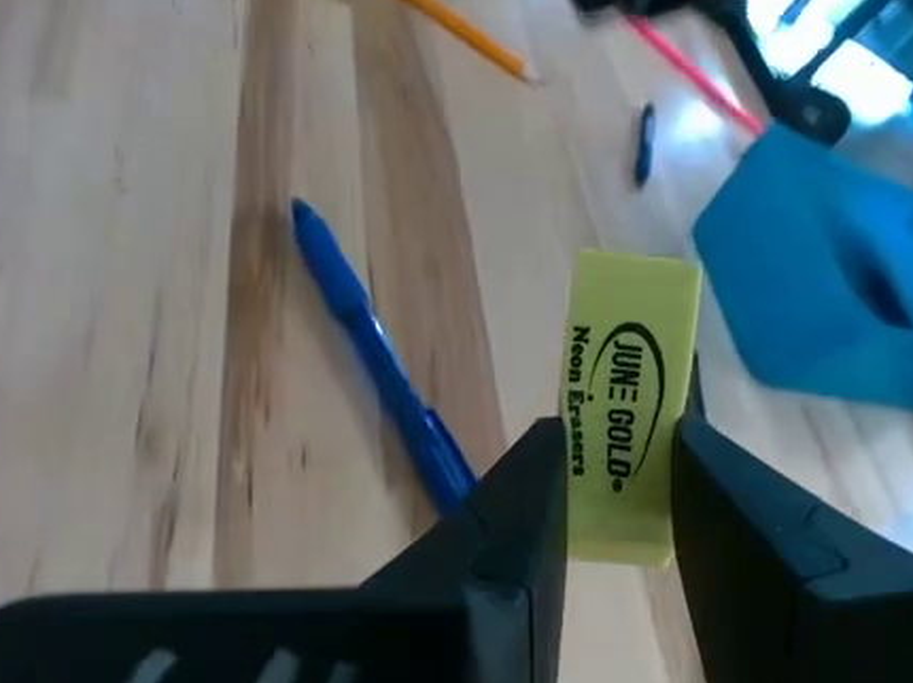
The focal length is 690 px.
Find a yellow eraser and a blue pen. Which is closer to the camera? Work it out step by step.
Yellow eraser: pixel (633, 295), depth ~ 10.7 cm
Blue pen: pixel (429, 444), depth ~ 20.2 cm
Compare the depths: 10.7 < 20.2
Closer to the camera: yellow eraser
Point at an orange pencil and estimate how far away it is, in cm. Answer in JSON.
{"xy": [434, 9], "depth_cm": 34.5}
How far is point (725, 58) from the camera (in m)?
0.583
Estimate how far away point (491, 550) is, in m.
0.065
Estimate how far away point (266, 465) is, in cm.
17.7
